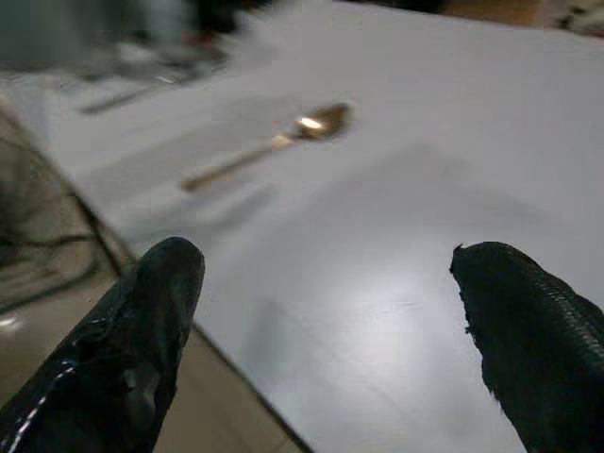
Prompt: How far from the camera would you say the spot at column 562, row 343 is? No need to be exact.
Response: From where the picture was taken, the spot at column 562, row 343 is about 0.06 meters away.

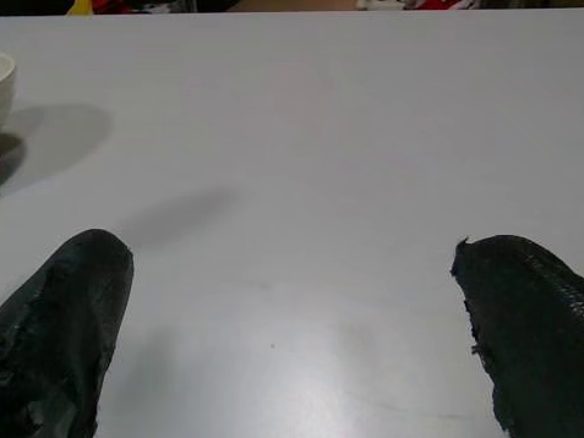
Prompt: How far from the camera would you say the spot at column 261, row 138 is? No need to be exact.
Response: From where the picture was taken, the spot at column 261, row 138 is about 0.36 meters away.

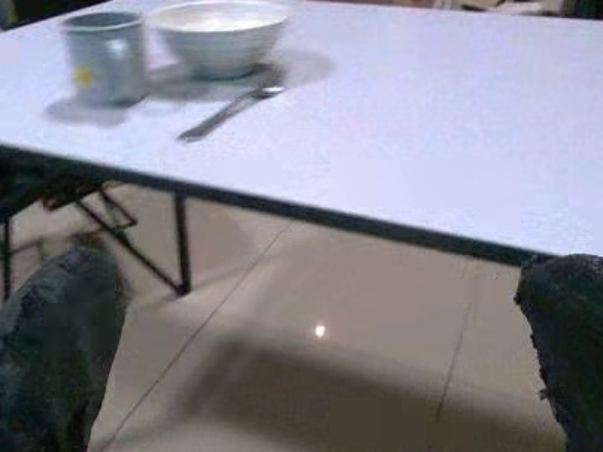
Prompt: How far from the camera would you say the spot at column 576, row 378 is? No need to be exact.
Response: From where the picture was taken, the spot at column 576, row 378 is about 0.09 meters away.

